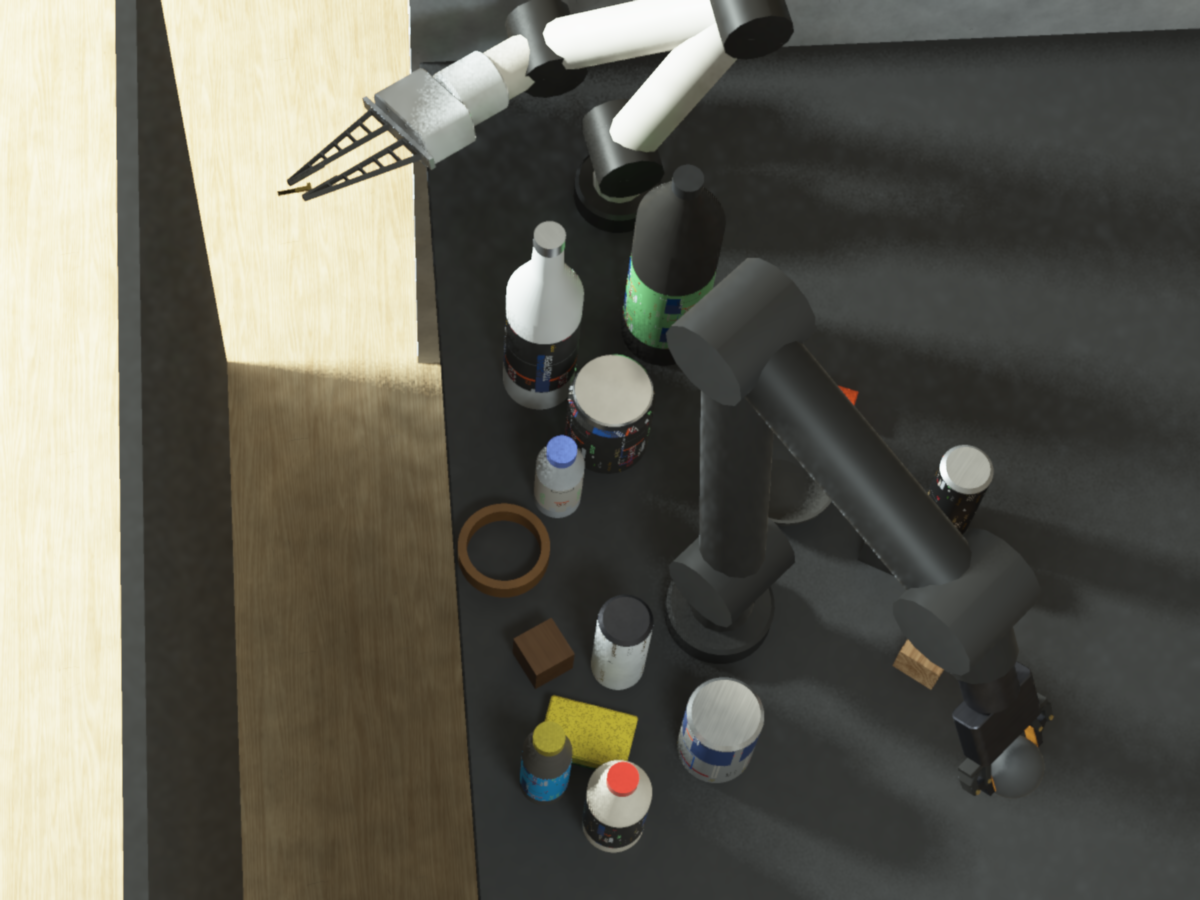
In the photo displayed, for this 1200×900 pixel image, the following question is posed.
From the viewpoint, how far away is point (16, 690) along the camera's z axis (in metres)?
3.152

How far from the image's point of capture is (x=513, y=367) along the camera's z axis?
2472mm

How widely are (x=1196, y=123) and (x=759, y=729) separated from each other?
3.064ft

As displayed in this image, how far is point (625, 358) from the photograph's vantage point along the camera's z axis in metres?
2.436

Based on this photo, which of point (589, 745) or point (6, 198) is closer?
point (589, 745)

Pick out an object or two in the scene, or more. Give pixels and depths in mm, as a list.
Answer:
- block (543, 653): 2377 mm
- bottle (670, 261): 2360 mm

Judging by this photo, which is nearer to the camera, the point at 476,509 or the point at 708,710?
the point at 708,710

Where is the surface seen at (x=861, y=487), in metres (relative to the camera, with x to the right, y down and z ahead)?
(0.211, 0.030, 1.949)

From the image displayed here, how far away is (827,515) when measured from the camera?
8.210 feet

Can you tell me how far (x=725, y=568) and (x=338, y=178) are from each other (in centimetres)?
58.3

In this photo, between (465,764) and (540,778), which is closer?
(540,778)

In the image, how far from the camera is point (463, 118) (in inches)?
97.64

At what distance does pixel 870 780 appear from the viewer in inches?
93.93

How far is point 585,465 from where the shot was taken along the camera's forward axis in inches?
98.31

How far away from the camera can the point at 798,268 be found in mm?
2623

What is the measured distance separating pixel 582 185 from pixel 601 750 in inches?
24.89

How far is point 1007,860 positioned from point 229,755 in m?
1.037

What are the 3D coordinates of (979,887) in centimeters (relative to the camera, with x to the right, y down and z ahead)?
(36.9, 42.5, 234.7)
